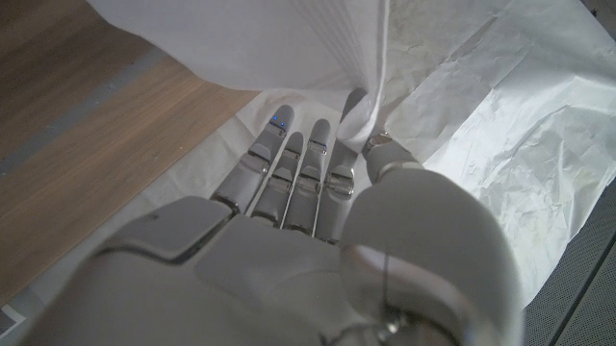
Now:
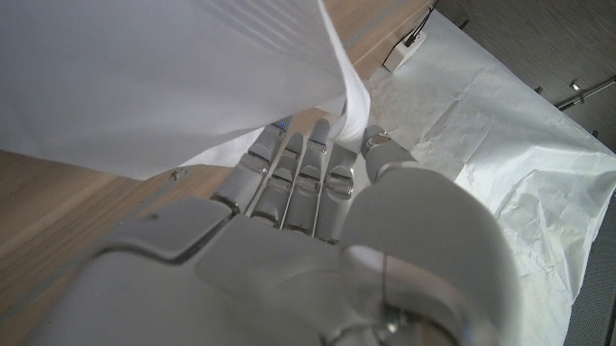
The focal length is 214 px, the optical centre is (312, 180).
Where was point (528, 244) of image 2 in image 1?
[540, 182]
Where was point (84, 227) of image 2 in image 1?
[63, 67]
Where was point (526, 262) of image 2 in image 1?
[534, 200]
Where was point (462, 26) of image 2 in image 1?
out of view
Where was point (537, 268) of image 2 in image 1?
[543, 206]
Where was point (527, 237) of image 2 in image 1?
[541, 176]
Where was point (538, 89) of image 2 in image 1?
[594, 11]
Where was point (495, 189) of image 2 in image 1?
[518, 123]
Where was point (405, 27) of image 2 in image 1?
out of view
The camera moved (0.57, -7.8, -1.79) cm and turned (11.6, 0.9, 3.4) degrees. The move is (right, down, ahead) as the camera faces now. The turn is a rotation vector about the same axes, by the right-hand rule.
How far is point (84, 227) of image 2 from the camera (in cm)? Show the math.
In image 1: (63, 67)
Lens distortion: small, but non-square pixels can throw off triangulation
Estimated depth ≈ 20.3 cm
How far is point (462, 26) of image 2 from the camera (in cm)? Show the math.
In image 1: out of view, so can't triangulate
Estimated depth ≈ 156.4 cm
